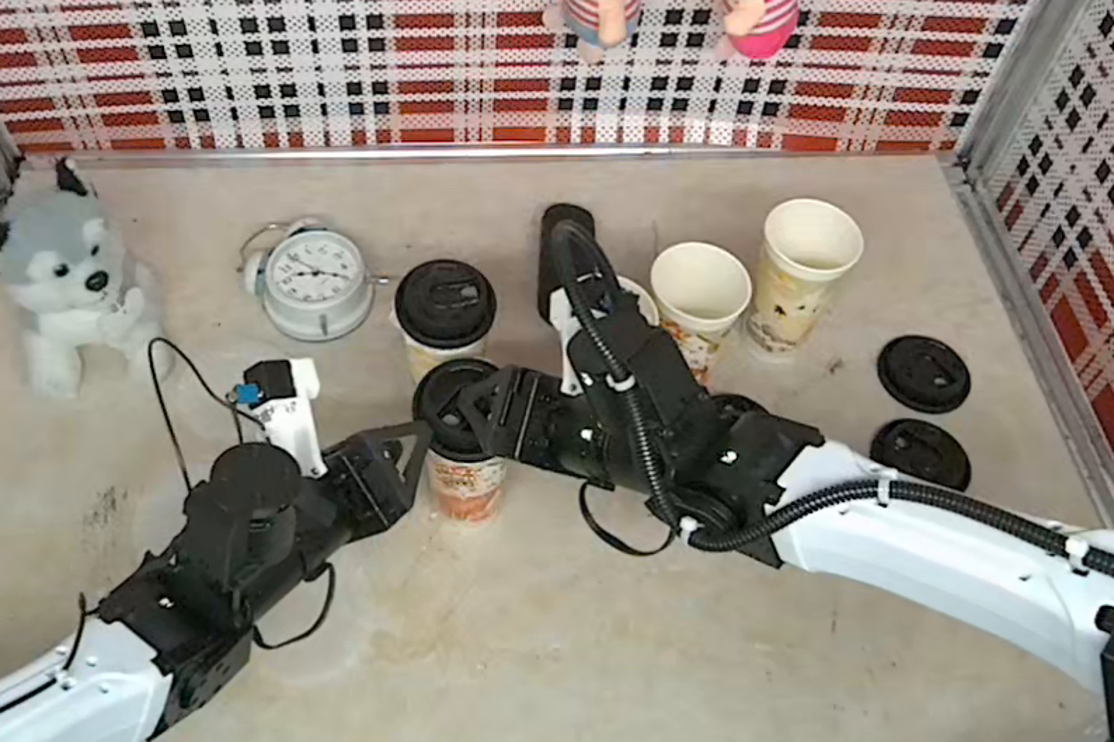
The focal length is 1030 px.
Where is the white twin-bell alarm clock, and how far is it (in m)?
(309, 281), 1.067 m
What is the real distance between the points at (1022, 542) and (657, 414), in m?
0.205
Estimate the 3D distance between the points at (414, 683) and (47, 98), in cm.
78.7
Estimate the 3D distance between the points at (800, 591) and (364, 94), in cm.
72.3
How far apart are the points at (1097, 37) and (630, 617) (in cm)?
76.6
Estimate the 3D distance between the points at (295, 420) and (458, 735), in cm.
30.9
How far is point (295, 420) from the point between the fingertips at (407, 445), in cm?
12.3
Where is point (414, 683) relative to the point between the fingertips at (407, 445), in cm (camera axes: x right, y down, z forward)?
0.5, 20.4, 2.9
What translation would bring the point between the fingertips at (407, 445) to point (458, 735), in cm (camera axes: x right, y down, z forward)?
4.1, 23.6, 0.4
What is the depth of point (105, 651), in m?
0.582
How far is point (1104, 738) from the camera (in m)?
0.458
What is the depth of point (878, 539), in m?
0.530
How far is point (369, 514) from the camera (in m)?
0.725
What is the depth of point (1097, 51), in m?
1.064
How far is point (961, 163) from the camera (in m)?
1.263
